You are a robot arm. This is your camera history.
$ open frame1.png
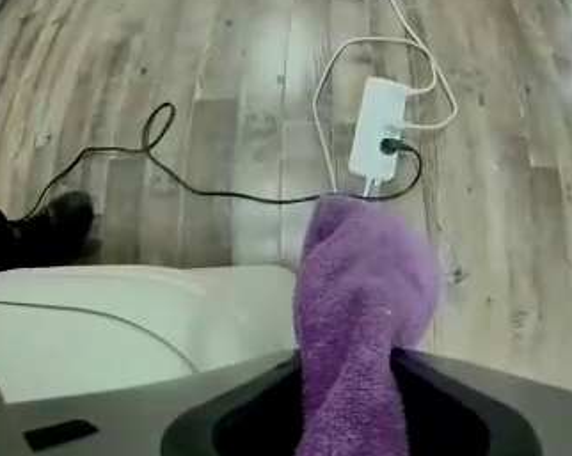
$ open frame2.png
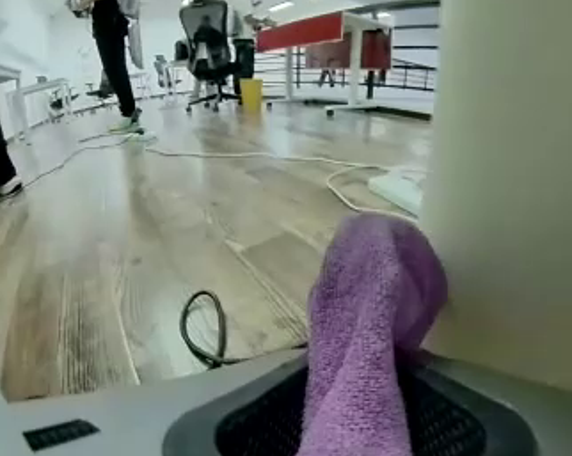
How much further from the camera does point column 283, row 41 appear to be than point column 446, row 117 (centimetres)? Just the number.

195.3

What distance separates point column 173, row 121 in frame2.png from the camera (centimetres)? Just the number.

208.4

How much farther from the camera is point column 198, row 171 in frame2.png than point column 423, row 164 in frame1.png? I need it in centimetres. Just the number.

38.0

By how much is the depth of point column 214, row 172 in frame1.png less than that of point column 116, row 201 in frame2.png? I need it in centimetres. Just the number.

16.4

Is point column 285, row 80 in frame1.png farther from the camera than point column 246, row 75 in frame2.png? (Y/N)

N

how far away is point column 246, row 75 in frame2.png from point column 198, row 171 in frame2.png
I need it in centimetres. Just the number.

230.3

